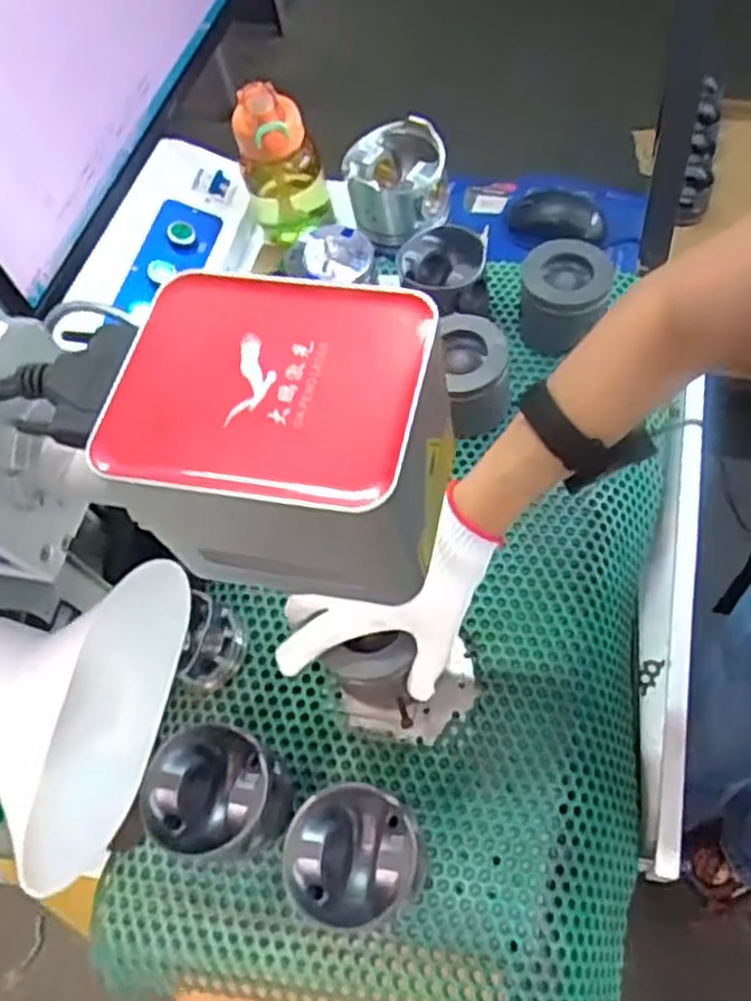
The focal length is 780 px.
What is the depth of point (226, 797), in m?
0.536
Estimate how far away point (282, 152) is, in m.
0.841
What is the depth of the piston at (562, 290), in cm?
78.9
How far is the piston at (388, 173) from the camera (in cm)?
87.8
